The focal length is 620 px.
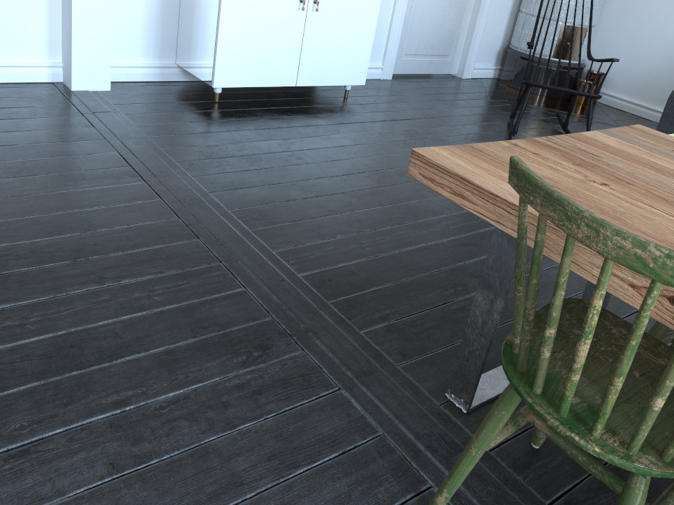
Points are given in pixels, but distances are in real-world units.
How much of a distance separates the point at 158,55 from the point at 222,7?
718mm

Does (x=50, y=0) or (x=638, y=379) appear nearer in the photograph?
(x=638, y=379)

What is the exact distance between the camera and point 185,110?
3518 millimetres

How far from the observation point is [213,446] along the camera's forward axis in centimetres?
147

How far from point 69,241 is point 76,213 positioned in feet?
0.69

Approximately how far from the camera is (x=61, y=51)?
351cm

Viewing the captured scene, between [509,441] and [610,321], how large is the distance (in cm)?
45

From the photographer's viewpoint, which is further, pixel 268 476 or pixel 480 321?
pixel 480 321

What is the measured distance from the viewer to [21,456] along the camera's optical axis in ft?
4.44

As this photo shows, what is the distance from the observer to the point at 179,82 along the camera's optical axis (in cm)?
400

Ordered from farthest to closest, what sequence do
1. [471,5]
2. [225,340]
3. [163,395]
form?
[471,5] → [225,340] → [163,395]

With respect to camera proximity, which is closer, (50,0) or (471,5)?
(50,0)

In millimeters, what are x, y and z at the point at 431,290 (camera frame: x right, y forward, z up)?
(337, 2233, -134)

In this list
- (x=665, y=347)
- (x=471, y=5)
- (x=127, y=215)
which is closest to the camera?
(x=665, y=347)

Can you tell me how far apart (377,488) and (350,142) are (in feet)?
7.77

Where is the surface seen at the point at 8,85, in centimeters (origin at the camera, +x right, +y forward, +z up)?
(-186, 338, 94)

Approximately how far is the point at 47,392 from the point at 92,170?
4.41 ft

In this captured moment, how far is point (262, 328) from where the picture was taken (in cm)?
187

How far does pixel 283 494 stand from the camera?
1388 mm

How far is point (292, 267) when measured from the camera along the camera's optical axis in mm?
2205

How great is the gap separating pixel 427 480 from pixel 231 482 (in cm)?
45

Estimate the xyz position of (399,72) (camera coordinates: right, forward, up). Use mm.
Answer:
(550, 5296, 1584)

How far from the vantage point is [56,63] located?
3513 millimetres
